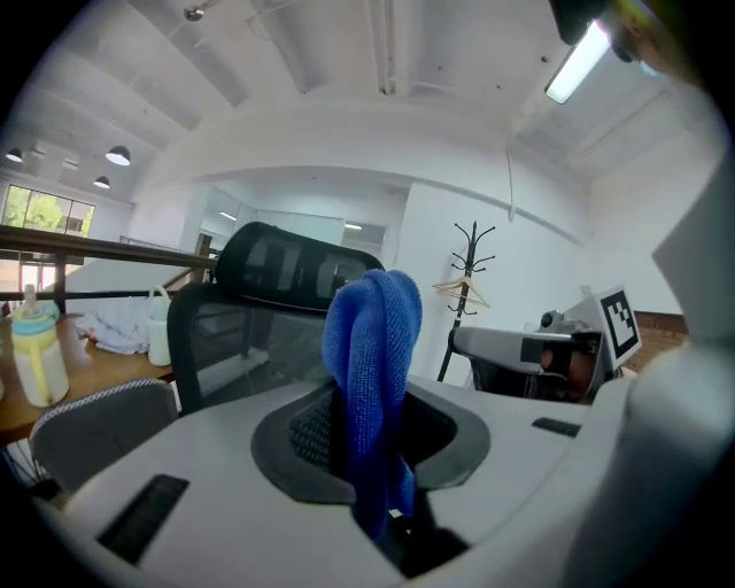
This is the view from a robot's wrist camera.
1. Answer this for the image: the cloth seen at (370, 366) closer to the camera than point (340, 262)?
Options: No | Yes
Yes
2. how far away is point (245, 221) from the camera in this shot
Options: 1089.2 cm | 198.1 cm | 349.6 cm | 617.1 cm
349.6 cm
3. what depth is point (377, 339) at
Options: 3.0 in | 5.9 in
3.0 in
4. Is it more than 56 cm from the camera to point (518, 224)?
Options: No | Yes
Yes
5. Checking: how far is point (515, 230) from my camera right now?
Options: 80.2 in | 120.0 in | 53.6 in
53.6 in
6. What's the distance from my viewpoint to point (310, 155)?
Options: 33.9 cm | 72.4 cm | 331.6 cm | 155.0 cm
155.0 cm
